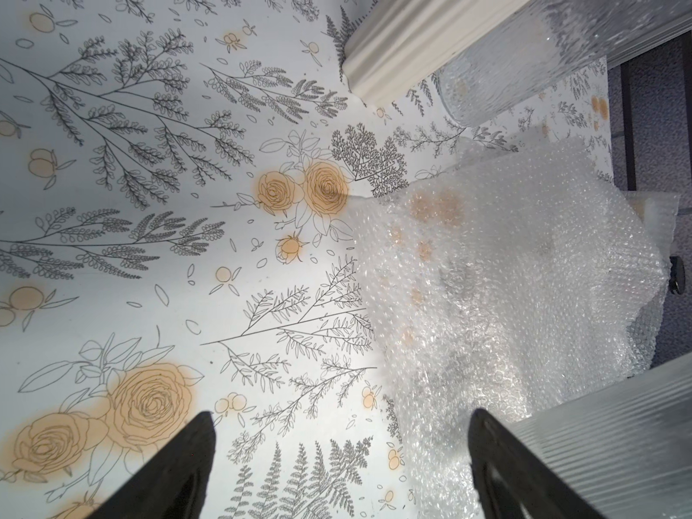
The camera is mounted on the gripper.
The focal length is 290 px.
Operator: Could you estimate how far point (197, 291) is from the camera?
Robot: 17.5 centimeters
Operator: Could you estimate how far point (221, 443) is from the camera?
Robot: 17.8 centimeters
Operator: Could you estimate how far point (259, 265) is from the camera?
Robot: 19.6 centimeters
